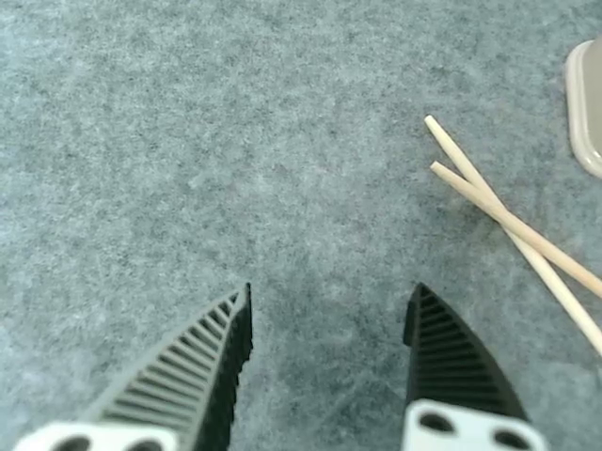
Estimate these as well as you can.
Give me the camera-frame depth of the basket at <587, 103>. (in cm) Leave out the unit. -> 16.1
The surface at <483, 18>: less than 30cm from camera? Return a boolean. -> True
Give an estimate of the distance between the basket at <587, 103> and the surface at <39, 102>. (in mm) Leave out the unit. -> 210
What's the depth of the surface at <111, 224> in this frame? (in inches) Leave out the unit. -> 6.2
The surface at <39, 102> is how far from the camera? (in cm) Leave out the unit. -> 16.5
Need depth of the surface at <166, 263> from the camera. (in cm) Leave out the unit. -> 15.4
